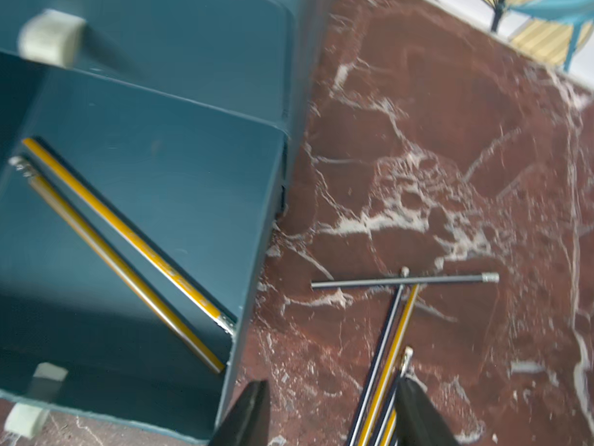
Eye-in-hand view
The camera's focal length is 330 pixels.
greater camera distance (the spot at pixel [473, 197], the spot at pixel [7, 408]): The spot at pixel [473, 197]
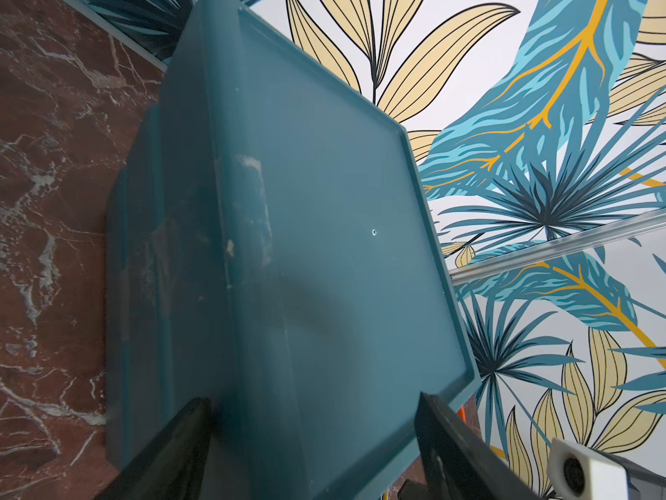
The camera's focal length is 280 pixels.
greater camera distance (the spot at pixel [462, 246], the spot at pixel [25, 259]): The spot at pixel [462, 246]
